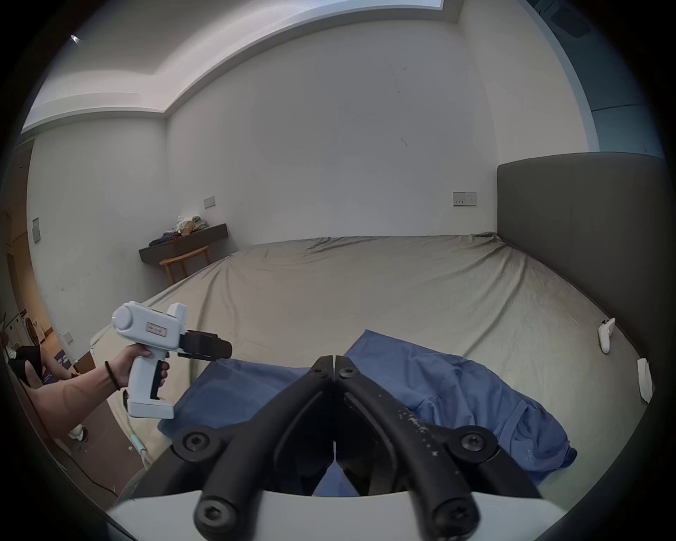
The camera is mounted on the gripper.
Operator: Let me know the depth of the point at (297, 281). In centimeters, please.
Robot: The estimated depth of the point at (297, 281) from the camera is 79.1 centimeters.
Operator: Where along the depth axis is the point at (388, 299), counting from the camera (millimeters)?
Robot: Measured from the camera, the point at (388, 299) is 582 millimeters away.
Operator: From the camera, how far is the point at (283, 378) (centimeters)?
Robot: The distance from the camera to the point at (283, 378) is 32.6 centimeters.
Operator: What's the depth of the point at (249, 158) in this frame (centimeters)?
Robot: The estimated depth of the point at (249, 158) from the camera is 140.2 centimeters.
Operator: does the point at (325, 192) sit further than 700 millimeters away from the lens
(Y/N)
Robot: Y
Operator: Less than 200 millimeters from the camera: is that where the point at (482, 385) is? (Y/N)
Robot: N
